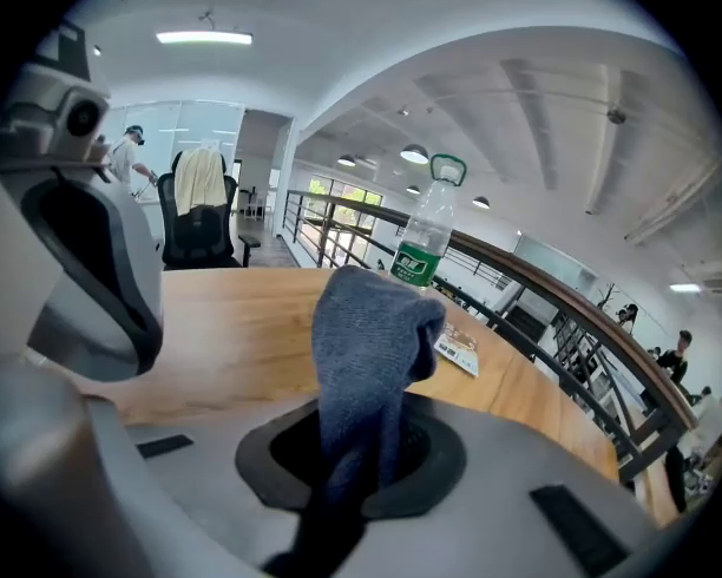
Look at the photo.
As far as I can tell, the surface at column 385, row 144 is 4.3 meters from the camera.
The camera sees the surface at column 471, row 274 at a depth of 4.9 meters.
Along the camera's viewing axis, the surface at column 464, row 315 is 0.5 meters out.
The surface at column 459, row 280 lies at roughly 5.1 meters from the camera.
